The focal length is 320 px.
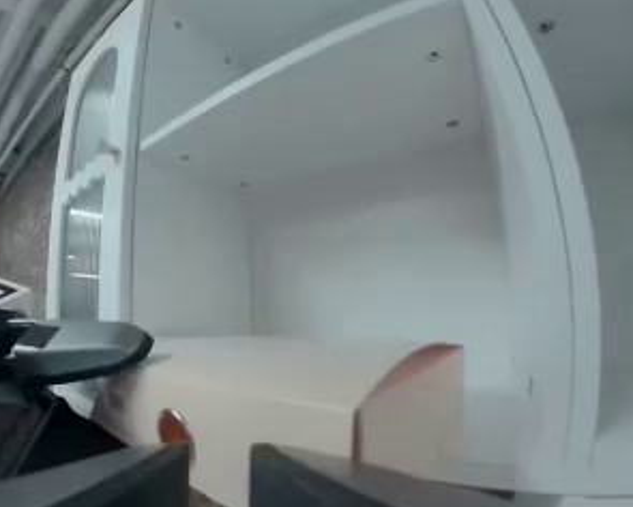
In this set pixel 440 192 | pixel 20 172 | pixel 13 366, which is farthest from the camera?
pixel 20 172

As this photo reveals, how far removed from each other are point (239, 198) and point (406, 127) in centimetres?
28.6

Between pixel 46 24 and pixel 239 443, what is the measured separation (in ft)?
6.304

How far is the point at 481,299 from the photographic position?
40.0cm

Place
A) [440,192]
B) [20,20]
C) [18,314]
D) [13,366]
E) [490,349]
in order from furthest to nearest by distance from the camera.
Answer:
[20,20], [440,192], [490,349], [18,314], [13,366]

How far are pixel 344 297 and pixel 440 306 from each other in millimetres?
132

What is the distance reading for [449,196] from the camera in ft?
1.426

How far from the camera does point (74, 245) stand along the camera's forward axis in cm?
43.2

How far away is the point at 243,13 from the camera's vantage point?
516 millimetres

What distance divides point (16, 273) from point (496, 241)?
8.028 ft

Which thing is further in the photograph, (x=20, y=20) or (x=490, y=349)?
(x=20, y=20)

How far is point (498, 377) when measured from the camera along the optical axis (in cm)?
37.7

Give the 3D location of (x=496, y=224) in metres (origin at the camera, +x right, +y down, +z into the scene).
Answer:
(0.223, -0.037, 0.404)

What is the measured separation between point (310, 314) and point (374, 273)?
0.377ft

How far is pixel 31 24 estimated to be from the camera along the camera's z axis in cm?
85.0

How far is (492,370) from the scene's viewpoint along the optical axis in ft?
1.250

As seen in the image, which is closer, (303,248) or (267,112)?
(267,112)

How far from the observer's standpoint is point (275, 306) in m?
0.527

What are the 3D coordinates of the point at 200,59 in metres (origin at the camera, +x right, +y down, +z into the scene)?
(-0.185, -0.353, 0.515)

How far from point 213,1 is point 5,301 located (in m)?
0.578

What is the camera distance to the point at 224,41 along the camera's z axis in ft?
1.864

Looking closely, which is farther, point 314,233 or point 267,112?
point 314,233

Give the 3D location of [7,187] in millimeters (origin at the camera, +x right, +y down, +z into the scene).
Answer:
(-2648, -677, 2011)
